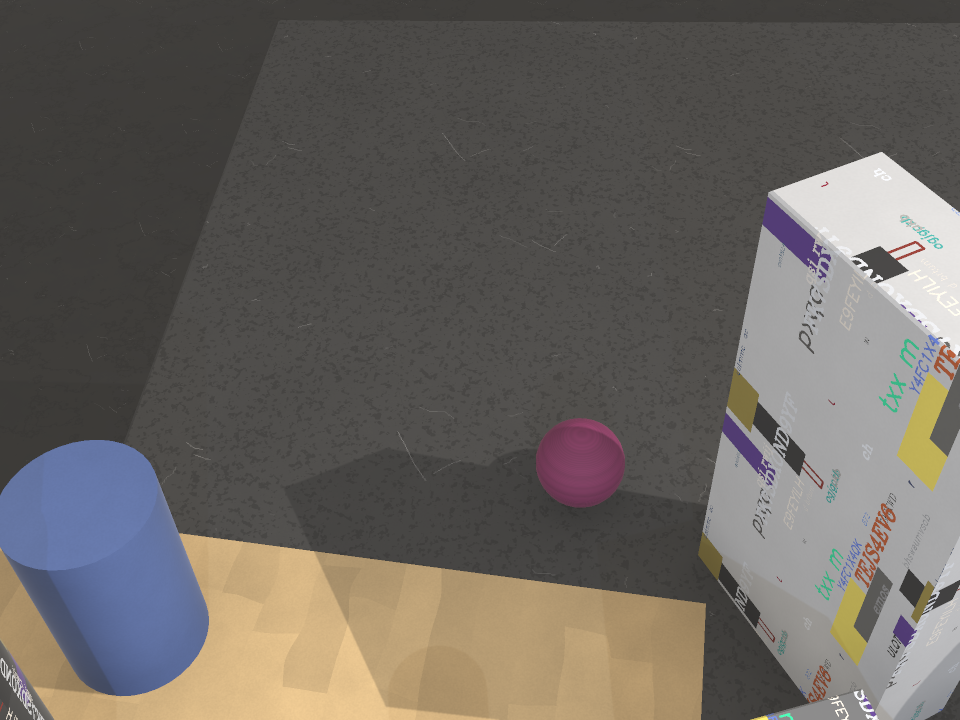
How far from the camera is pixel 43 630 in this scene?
433mm

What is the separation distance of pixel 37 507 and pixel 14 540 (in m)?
0.014

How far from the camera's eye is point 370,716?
1.326ft

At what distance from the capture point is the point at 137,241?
6.099ft

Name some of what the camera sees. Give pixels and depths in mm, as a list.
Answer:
- ball (580, 462): 441 mm

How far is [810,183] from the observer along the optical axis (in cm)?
31.7

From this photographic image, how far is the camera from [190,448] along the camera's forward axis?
49.5cm

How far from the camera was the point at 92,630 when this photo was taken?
37.9 centimetres

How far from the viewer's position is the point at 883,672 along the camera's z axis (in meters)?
0.349

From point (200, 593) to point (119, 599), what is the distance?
0.183 ft

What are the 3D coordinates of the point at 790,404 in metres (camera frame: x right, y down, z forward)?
(0.096, 0.014, 0.345)

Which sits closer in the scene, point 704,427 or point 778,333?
point 778,333

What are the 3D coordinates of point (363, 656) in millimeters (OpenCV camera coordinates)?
(-44, 112, 421)

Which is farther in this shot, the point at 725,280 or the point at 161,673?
the point at 725,280

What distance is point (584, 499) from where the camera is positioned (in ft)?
1.467

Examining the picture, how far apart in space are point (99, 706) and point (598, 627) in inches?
7.39

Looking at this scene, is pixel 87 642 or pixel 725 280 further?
pixel 725 280

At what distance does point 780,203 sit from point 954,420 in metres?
0.077
